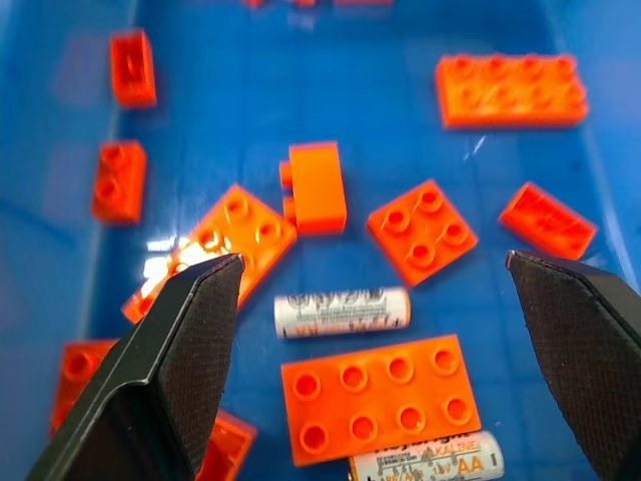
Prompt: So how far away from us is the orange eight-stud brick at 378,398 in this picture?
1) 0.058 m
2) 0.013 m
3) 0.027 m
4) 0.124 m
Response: 4

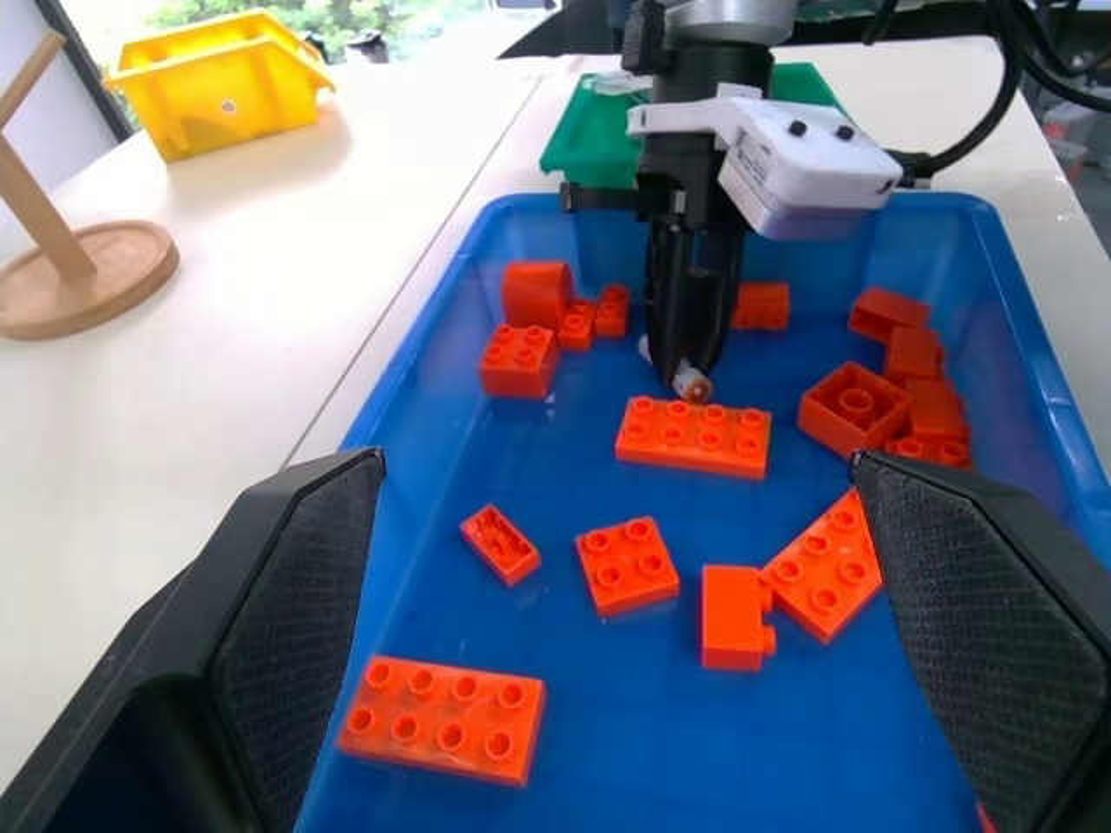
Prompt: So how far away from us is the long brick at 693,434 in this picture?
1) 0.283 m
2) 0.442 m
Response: 1

